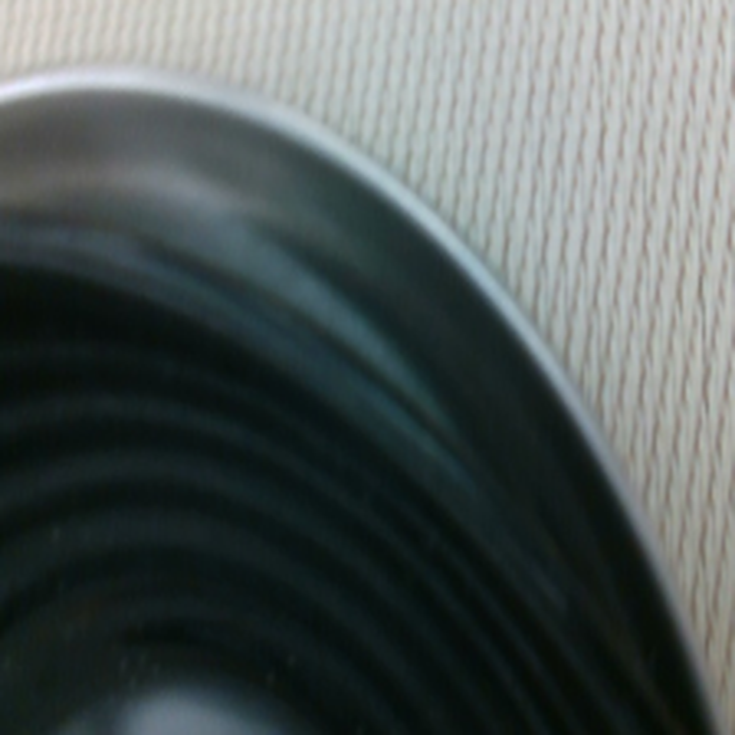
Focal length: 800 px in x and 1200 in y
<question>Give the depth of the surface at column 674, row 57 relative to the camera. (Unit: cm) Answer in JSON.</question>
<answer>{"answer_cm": 10.9}</answer>
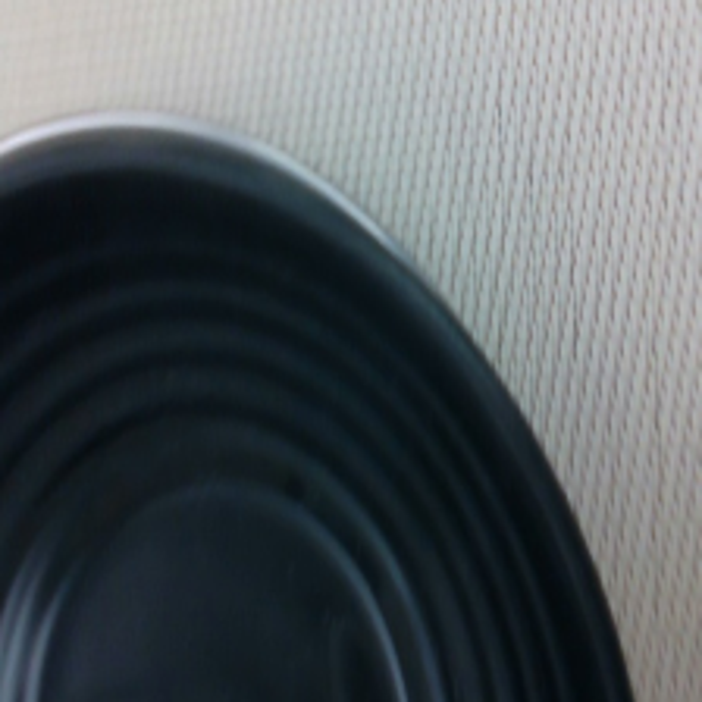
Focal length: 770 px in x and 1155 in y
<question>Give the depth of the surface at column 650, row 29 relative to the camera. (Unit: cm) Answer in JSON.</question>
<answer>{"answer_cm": 13.5}</answer>
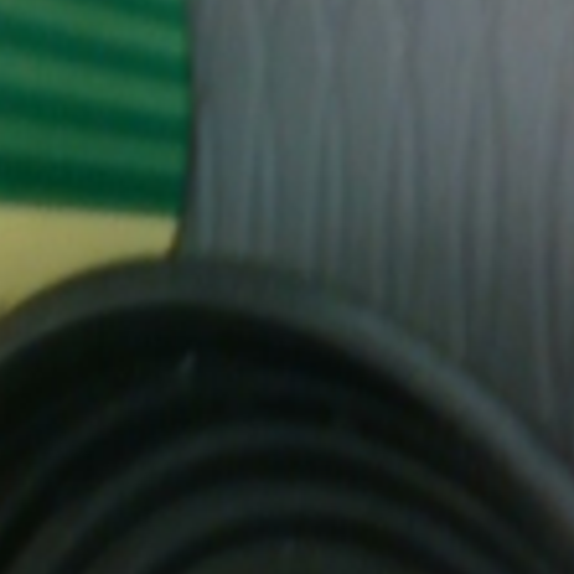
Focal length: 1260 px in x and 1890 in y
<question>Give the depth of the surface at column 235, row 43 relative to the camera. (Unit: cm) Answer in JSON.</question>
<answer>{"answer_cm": 16.5}</answer>
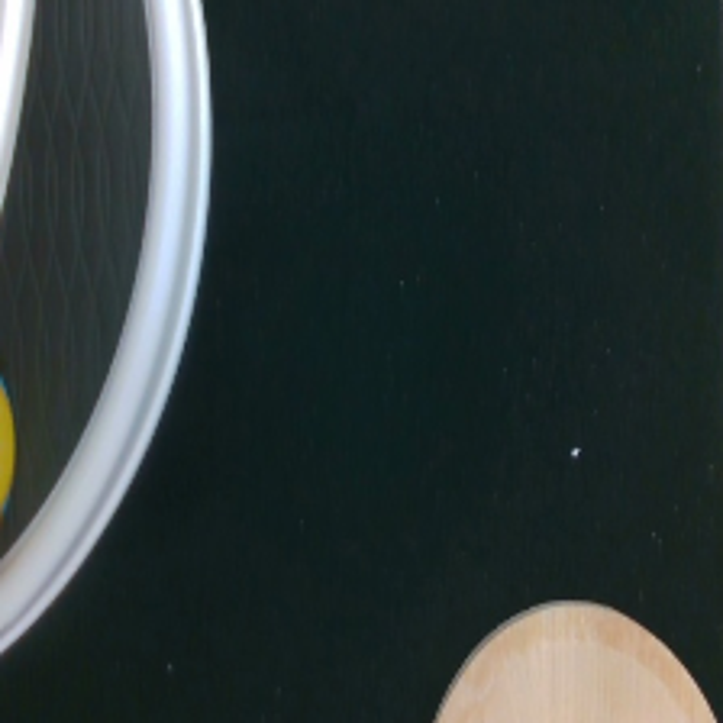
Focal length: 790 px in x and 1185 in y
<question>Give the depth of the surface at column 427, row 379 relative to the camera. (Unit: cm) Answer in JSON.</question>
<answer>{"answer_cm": 30.2}</answer>
